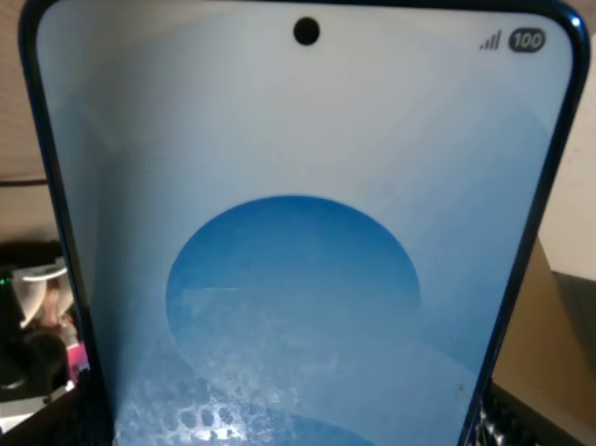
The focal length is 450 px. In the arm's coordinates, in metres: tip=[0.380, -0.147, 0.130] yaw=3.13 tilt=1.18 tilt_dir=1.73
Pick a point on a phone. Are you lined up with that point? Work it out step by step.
Phone: at (304, 148)
Spot straight below the gripper: (286, 405)
Gap right in the image: about 0.021 m
Gap up in the image: about 0.027 m
Image right, in the arm's axes = (cos(yaw), sin(yaw)) = (cos(3.13), sin(3.13)) = (-1.000, 0.012)
Image up, in the arm's axes = (-sin(yaw), cos(yaw)) = (-0.012, -1.000)
Move = gap right * image right + gap up * image up = 0.021 * (-1.000, 0.012) + 0.027 * (-0.012, -1.000) = (-0.021, -0.027) m
Goal = tip + move = (0.380, -0.147) + (-0.021, -0.027) = (0.359, -0.174) m
Distance to move = sqrt((-0.021)^2 + (-0.027)^2) = 0.034 m
Lined up (within 0.02 m)? 0.034 >= 0.02, so no
